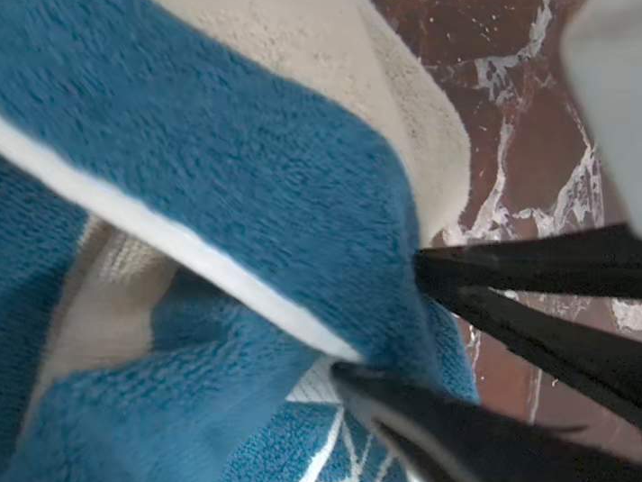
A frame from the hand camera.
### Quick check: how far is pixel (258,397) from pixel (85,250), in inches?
2.1 inches

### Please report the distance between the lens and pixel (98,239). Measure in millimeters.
134 millimeters

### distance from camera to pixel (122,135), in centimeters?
11.8 centimeters

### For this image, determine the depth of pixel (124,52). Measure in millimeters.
124 millimeters

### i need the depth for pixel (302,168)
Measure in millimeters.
148 millimeters

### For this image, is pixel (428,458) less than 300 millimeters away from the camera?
yes

